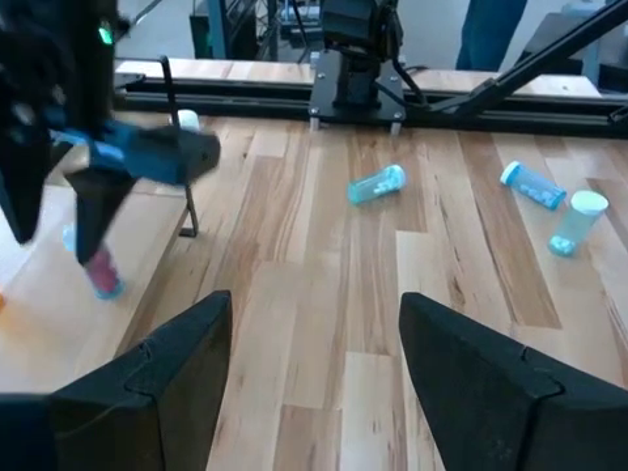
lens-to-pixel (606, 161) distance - 52.9 centimeters.
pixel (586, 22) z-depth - 47.5 centimeters.
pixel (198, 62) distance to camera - 70.5 centimeters.
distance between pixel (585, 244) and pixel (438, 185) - 15.2 centimeters.
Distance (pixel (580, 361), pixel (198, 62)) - 67.0 centimeters.
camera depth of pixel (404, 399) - 30.9 centimeters.
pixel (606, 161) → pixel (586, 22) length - 16.1 centimeters.
